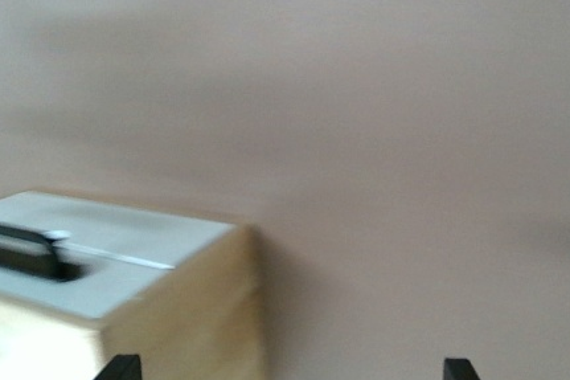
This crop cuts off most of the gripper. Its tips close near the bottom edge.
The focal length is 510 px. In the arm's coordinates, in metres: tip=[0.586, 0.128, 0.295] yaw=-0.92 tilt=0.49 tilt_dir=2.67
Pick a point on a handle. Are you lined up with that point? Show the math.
Handle: pixel (0, 236)
Where the gripper would land: (470, 149)
Error right in the picture ≈ -0.392 m
Error up in the picture ≈ -0.084 m
Picture right, in the arm's axes = (cos(yaw), sin(yaw)) = (cos(-0.92), sin(-0.92)) = (0.606, -0.796)
Picture up, in the arm's axes = (-sin(yaw), cos(yaw)) = (0.796, 0.606)
Move = error right × picture right + error up × picture up = -0.392 × (0.606, -0.796) + (-0.084) × (0.796, 0.606) = (-0.304, 0.261) m
Goal = tip + move = (0.586, 0.128) + (-0.304, 0.261) = (0.282, 0.389) m
Distance to move = √((-0.304)² + 0.261²) = 0.401 m
Lined up (within 0.02 m)? 0.401 ≥ 0.02, so no
